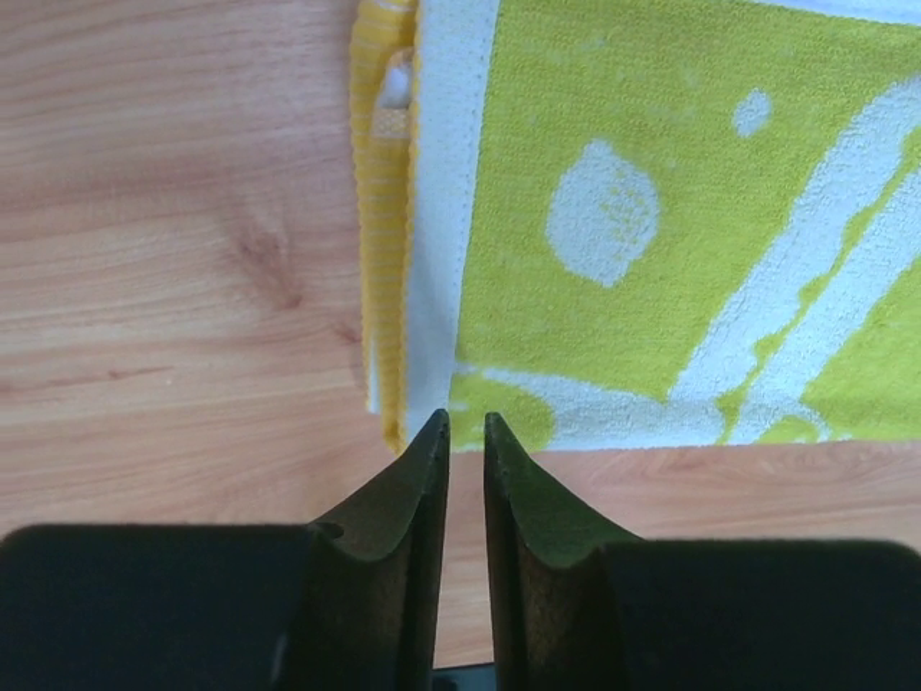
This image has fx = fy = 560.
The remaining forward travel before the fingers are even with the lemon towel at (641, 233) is 0.04 m.
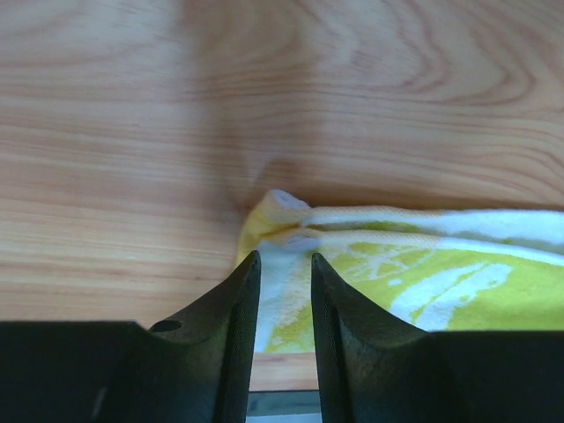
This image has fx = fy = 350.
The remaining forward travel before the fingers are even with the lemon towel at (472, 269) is 0.01 m.
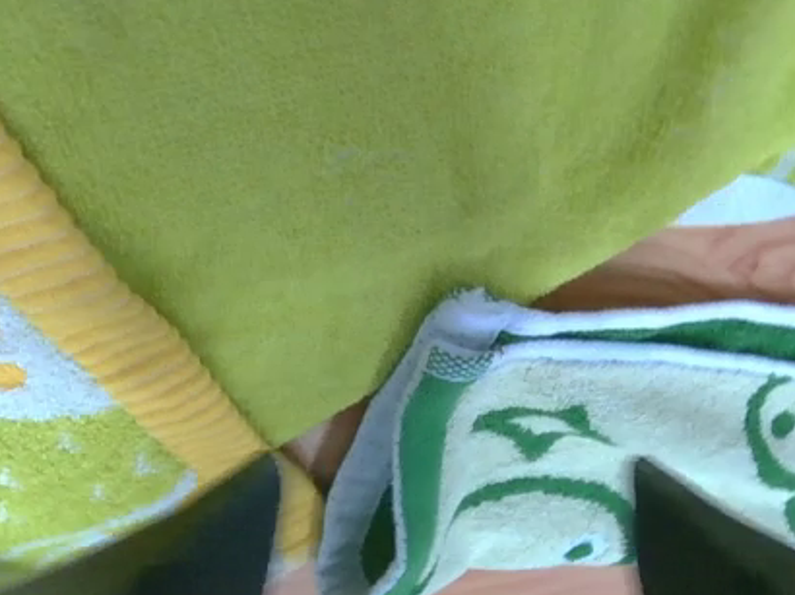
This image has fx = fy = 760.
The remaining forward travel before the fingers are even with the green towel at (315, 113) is 0.03 m.
